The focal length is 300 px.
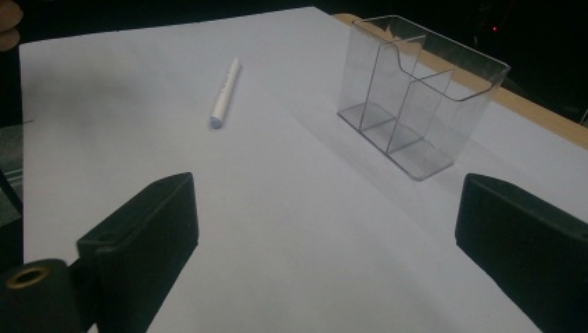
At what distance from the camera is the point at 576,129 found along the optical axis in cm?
39.3

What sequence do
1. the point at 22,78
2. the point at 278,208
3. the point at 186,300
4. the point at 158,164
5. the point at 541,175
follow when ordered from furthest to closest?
the point at 22,78 > the point at 541,175 > the point at 158,164 > the point at 278,208 > the point at 186,300

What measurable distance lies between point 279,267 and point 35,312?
0.565 feet

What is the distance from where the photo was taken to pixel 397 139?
280mm

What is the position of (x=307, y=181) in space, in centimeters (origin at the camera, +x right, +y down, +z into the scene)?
(1.2, 1.3, 26.9)

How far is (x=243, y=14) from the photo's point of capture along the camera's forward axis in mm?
602

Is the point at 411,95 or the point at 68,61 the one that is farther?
the point at 68,61

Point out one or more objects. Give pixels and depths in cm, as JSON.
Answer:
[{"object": "pen", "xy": [226, 90], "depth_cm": 35.2}, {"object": "holder", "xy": [419, 93], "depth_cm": 24.1}]

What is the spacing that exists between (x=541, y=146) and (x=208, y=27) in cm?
51.0

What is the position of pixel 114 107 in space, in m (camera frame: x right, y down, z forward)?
(-0.196, -0.064, 0.328)

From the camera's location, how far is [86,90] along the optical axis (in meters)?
0.347

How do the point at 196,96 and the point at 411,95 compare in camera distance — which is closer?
the point at 411,95

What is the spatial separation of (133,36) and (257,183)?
364mm

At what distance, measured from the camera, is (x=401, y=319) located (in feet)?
0.616

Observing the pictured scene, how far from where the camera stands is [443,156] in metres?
0.269

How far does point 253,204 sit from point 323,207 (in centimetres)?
5.8

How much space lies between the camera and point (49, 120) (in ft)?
1.000

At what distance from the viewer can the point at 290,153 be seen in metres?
0.295
